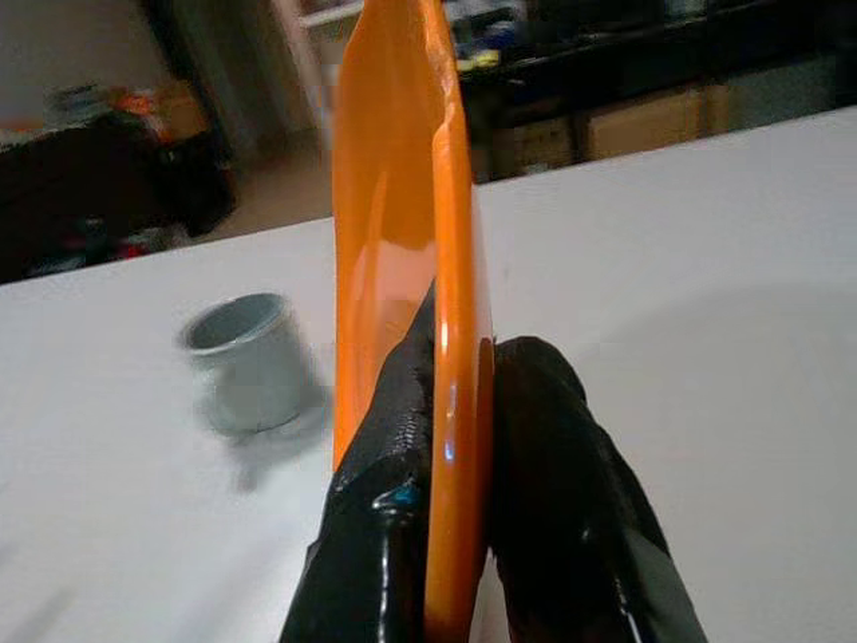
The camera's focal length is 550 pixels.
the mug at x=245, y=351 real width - 0.074 m.
